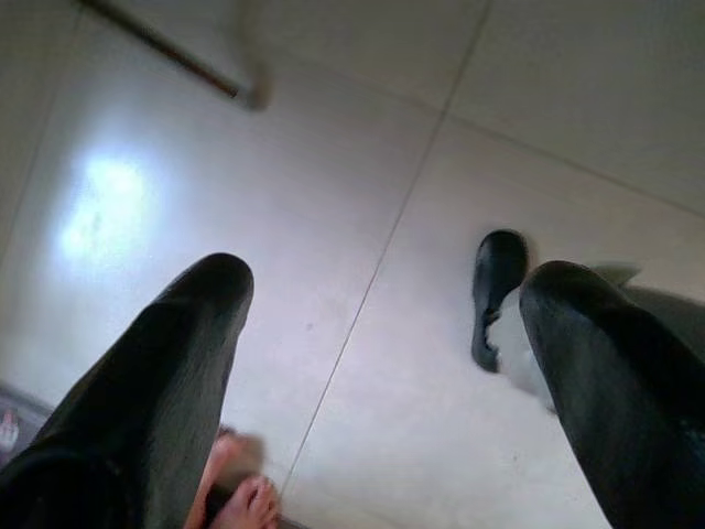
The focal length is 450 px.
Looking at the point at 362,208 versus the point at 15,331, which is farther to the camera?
the point at 15,331

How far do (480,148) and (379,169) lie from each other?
0.457ft

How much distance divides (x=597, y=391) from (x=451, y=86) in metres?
0.597

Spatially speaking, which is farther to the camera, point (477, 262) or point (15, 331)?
point (15, 331)

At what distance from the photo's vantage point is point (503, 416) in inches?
24.80

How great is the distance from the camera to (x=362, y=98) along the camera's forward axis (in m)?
0.623

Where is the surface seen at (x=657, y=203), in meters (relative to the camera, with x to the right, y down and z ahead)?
(0.392, -0.076, 0.580)

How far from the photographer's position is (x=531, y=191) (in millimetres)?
600

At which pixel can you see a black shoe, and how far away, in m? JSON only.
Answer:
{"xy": [495, 291], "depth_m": 0.569}

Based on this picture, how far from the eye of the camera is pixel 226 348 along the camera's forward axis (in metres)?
0.091

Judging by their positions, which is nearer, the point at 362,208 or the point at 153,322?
the point at 153,322

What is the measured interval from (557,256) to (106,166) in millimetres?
687

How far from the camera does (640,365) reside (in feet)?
0.209

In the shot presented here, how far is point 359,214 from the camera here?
2.086 feet

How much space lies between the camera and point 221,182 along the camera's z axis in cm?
66.4

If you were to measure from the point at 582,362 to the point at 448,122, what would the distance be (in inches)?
22.63

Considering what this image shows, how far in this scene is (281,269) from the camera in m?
0.661

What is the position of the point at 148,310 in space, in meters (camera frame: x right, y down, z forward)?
(-0.035, 0.008, 0.075)
